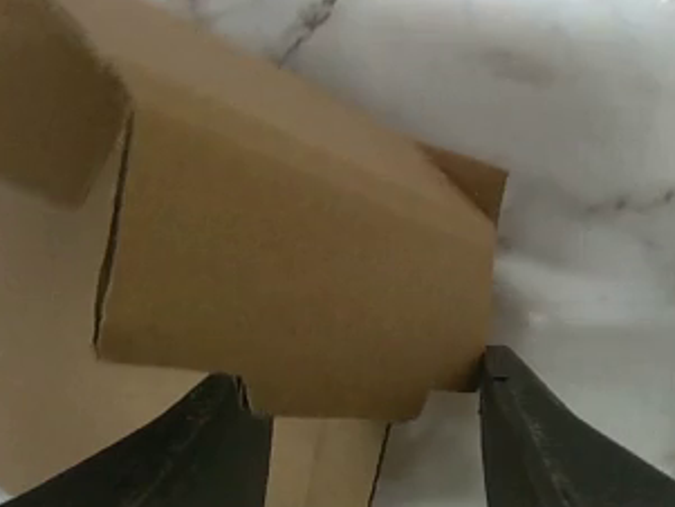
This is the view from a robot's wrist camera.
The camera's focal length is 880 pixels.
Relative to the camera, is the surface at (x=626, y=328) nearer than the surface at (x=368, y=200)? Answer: no
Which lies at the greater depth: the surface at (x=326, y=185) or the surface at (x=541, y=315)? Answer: the surface at (x=541, y=315)
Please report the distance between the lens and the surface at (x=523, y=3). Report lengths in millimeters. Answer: 169 millimetres
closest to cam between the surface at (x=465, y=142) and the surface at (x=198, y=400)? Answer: the surface at (x=198, y=400)
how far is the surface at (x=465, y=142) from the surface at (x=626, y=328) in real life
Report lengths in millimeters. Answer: 50 millimetres
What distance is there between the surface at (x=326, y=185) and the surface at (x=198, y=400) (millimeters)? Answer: 34 millimetres
